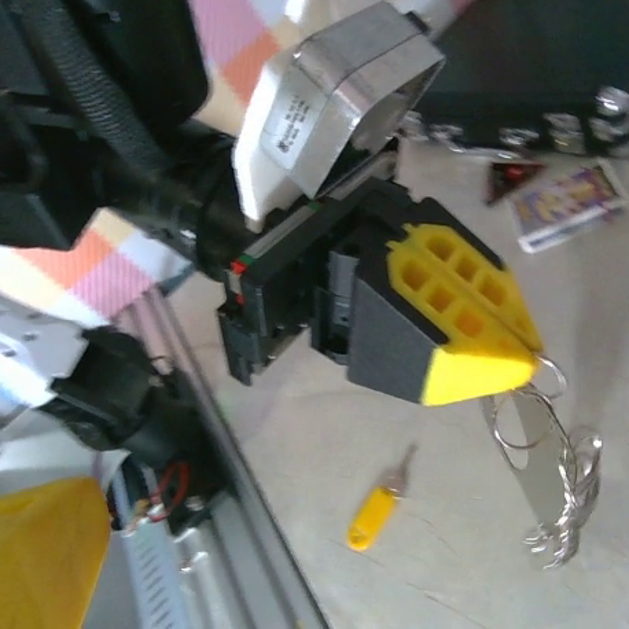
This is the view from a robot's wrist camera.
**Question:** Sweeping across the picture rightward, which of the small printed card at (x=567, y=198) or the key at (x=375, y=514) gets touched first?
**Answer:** the key

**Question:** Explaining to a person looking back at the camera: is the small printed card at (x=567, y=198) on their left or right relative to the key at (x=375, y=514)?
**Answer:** left

